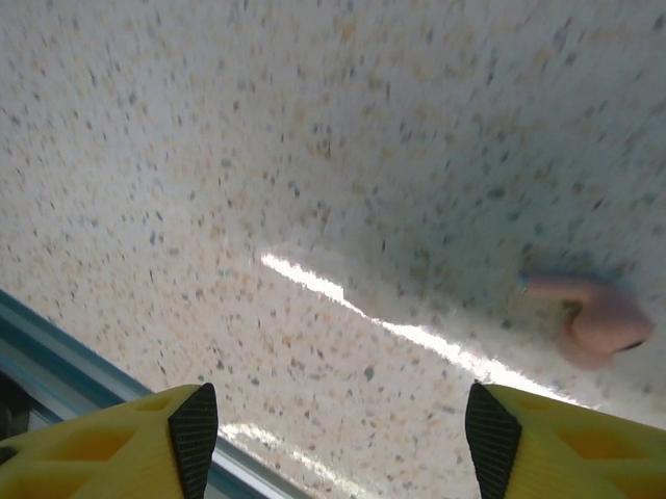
gap fingertips the pink earbud ... 8 centimetres
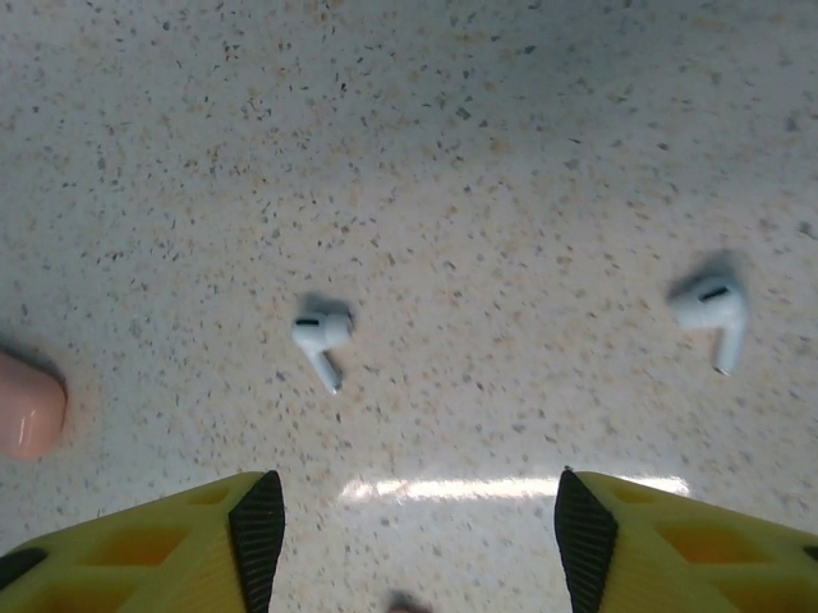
gap fingertips the white earbud @ (x=713, y=303) ... 11 centimetres
